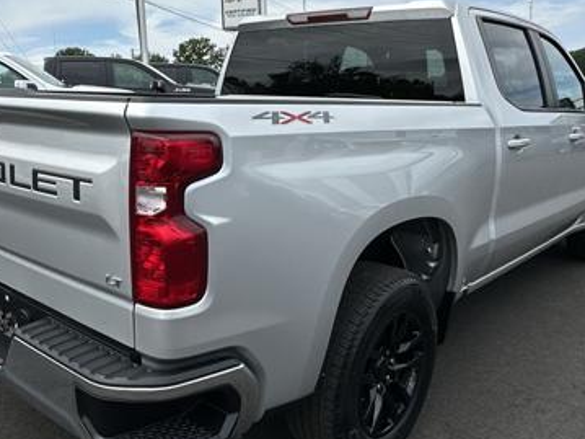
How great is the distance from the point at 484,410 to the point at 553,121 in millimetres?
1756

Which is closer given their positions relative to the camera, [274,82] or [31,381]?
[31,381]

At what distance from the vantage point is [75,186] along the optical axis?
174cm

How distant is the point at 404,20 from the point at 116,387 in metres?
2.34

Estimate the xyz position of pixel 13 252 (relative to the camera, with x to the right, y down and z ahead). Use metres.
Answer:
(-0.97, 0.11, 2.11)

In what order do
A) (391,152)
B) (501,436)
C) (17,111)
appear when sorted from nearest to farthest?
(17,111) → (391,152) → (501,436)

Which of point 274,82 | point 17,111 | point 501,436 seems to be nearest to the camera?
point 17,111

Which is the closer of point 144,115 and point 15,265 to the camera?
point 144,115

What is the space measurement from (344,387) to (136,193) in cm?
104

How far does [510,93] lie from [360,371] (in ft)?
6.28

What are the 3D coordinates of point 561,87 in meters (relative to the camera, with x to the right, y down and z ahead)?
(1.75, -0.87, 4.21)

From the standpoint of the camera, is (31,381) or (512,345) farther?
(512,345)

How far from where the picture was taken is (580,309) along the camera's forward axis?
14.1 feet

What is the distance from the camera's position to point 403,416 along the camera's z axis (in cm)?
262

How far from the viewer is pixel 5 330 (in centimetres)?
225

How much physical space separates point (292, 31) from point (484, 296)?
2339 millimetres

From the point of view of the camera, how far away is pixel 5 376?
1.94 metres

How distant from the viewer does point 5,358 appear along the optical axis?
200cm

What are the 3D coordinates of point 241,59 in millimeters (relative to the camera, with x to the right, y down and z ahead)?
(-303, -950, 3678)

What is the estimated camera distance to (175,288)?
165 cm

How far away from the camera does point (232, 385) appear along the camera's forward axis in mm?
1786

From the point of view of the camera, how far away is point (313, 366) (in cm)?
208

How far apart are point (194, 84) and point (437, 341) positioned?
13.2m
